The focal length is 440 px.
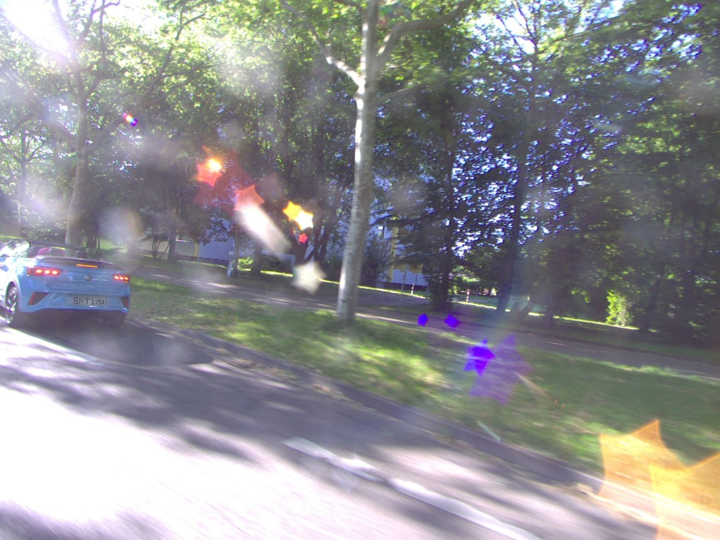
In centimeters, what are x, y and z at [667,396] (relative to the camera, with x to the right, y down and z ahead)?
(509, 202, 729)

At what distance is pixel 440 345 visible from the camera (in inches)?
389

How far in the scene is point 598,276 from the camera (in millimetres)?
14956

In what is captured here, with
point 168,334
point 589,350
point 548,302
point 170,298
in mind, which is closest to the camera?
point 168,334

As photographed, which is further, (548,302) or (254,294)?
(254,294)

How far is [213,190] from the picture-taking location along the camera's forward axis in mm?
30653

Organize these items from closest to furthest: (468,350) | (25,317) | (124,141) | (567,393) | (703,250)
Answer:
(567,393) < (25,317) < (468,350) < (703,250) < (124,141)

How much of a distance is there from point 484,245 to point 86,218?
99.6ft

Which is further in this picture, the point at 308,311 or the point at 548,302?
the point at 548,302

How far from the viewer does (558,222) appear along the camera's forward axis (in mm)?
16496

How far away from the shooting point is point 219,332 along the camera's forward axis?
350 inches

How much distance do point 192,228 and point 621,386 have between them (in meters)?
29.8

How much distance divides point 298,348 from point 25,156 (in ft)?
153

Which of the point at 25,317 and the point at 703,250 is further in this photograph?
the point at 703,250

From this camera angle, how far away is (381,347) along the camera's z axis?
29.3 feet

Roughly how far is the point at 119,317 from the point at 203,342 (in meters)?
1.48

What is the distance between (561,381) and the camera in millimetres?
7358

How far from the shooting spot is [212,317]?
35.5 ft

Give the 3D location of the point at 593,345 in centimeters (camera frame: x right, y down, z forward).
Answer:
(729, 226, 1380)

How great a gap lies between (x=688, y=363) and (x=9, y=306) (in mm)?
15918

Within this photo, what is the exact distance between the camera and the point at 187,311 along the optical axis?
11688mm

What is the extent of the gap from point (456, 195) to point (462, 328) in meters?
5.97

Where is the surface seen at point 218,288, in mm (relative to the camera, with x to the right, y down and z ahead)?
(-5804, 752, 18278)
